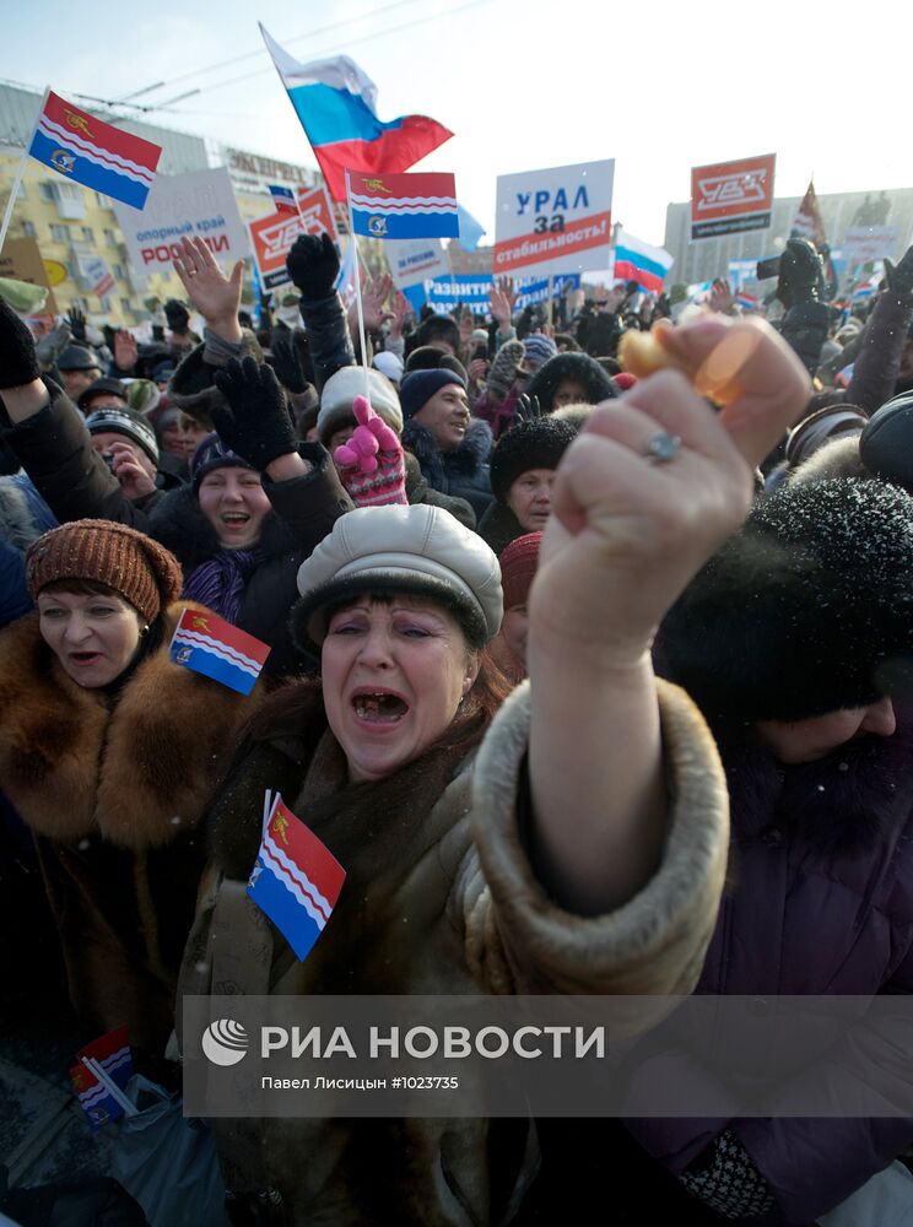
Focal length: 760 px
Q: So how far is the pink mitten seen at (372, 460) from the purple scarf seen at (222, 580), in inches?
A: The 3D distance between the pink mitten seen at (372, 460) and the purple scarf seen at (222, 580) comes to 14.6 inches.
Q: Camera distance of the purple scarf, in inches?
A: The purple scarf sits 55.5 inches from the camera.
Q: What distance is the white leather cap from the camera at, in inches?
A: Judging by eye, the white leather cap is 34.6 inches from the camera.
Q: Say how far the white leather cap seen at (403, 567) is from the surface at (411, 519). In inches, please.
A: The actual distance between the white leather cap seen at (403, 567) and the surface at (411, 519) is close to 2.4 inches.
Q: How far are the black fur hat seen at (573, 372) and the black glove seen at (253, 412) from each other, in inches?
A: The estimated distance from the black glove seen at (253, 412) to the black fur hat seen at (573, 372) is 48.1 inches.
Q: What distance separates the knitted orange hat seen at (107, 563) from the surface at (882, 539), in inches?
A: The knitted orange hat seen at (107, 563) and the surface at (882, 539) are 39.7 inches apart.
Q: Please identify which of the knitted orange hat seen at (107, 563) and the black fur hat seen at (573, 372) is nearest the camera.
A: Between the black fur hat seen at (573, 372) and the knitted orange hat seen at (107, 563), the nearer to the camera turns out to be the knitted orange hat.
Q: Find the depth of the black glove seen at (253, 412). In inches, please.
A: From the viewpoint of this photo, the black glove seen at (253, 412) is 48.9 inches away.
